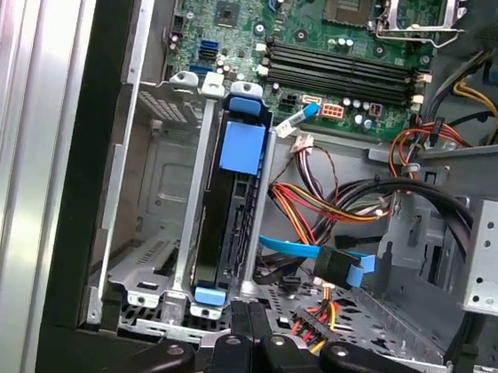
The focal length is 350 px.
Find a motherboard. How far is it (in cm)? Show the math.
Position in the image: (286, 27)
Edges: (172, 26), (432, 55)
Span in the image = sqrt((432 - 172)**2 + (55 - 26)**2) = 262 px
Real span ~ 24.8 cm
Distance from the camera = focal length * real span / span in the image = 350 * 24.8 / 262 = 33.1 cm
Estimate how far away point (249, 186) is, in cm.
19.9
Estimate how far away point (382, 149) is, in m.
0.341
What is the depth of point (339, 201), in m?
0.298
